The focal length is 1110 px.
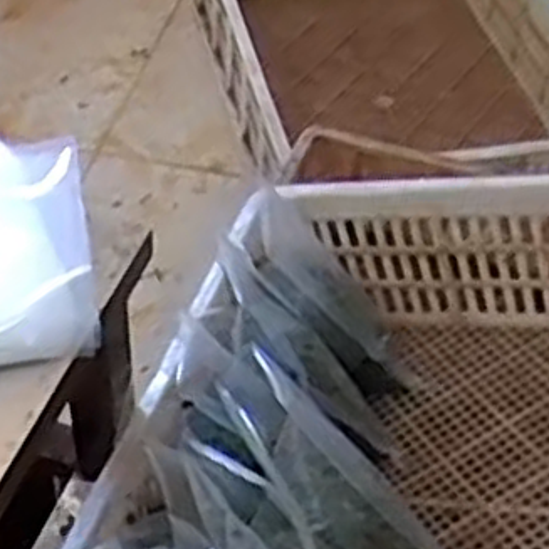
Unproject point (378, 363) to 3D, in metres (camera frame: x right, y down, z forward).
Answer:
(0.091, 0.078, 0.981)

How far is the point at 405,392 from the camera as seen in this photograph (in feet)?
3.234

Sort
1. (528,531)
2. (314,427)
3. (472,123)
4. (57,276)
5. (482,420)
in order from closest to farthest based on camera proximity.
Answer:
(57,276) → (314,427) → (528,531) → (482,420) → (472,123)

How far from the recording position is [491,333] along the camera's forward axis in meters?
1.014

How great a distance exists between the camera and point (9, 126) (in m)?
1.485

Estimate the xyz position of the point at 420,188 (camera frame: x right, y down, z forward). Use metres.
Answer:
(0.122, -0.071, 0.941)

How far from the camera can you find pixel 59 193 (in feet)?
2.300

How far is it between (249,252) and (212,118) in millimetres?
610

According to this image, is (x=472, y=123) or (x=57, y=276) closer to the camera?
(x=57, y=276)

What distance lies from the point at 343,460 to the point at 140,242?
0.198m

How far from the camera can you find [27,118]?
1.501 m

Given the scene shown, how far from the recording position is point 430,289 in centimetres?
101.4

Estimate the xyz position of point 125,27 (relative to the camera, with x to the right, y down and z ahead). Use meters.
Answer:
(-0.220, -0.362, 1.649)

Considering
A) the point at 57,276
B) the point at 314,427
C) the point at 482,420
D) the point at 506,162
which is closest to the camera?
the point at 57,276

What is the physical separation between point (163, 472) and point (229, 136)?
776mm

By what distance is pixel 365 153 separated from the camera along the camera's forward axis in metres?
1.109

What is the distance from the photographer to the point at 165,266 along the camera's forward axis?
1.325m

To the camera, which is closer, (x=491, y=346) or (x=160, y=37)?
(x=491, y=346)

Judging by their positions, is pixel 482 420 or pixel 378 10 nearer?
pixel 482 420

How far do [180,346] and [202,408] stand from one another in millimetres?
91

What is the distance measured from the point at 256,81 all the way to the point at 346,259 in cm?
38.7

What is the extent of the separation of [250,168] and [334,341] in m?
0.530

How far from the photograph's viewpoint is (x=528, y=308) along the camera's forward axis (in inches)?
39.06
